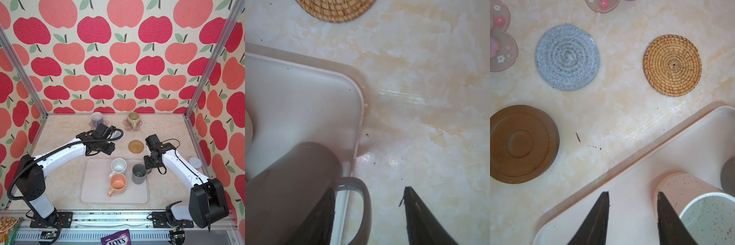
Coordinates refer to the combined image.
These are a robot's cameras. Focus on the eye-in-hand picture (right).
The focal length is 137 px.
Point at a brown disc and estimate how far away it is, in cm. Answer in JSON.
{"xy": [517, 144], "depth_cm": 20.8}
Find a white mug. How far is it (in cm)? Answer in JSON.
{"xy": [683, 191], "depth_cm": 15.2}
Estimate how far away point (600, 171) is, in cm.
22.1
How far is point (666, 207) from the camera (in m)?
0.076
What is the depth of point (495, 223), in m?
0.200
